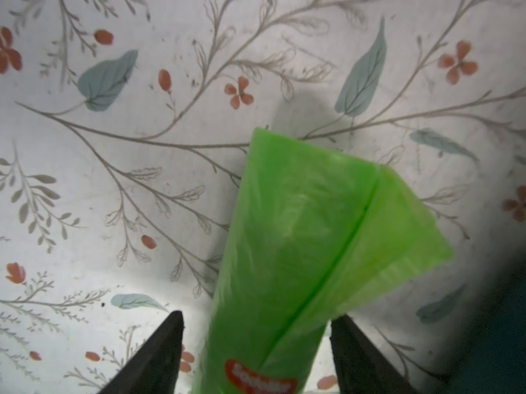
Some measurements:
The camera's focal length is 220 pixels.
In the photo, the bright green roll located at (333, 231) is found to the right of the gripper.
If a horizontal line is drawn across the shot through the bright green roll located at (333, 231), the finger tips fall below it.
